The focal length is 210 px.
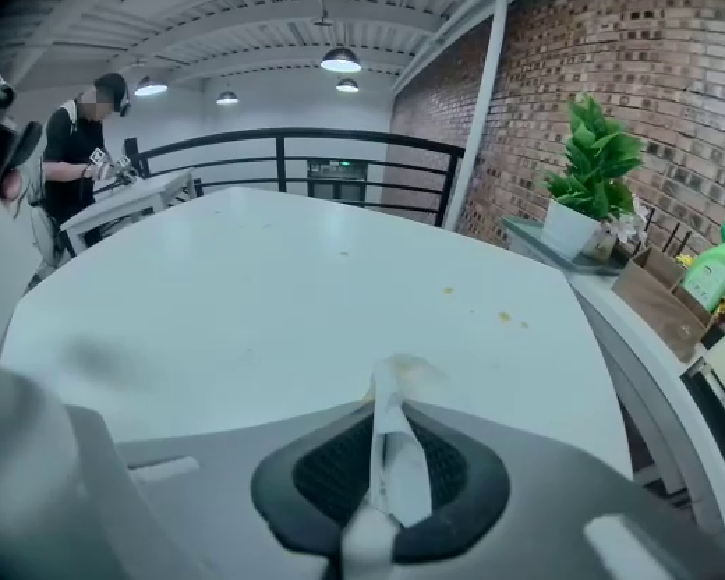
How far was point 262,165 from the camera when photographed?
13.897 ft

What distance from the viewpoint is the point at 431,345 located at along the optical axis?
0.141m

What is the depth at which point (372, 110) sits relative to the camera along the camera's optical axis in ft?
14.949

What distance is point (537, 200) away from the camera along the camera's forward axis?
851 mm

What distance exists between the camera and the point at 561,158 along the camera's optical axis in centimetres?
65.4

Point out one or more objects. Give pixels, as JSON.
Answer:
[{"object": "thin tissue", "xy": [400, 474]}]

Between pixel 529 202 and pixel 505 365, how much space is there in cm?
125.6

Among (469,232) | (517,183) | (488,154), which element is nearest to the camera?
(517,183)

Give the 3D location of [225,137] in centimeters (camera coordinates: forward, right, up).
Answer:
(127.1, -106.8, 114.3)

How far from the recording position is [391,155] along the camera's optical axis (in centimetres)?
466.7

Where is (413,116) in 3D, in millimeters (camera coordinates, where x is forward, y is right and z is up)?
(2968, 791, 3011)

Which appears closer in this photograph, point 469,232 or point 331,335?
point 331,335

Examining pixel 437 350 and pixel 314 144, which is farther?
pixel 314 144

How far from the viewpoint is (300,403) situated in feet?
0.352

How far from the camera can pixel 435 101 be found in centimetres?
205.4

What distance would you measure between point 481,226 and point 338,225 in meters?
1.452

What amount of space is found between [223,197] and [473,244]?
535 millimetres

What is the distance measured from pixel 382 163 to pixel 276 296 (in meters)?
1.642
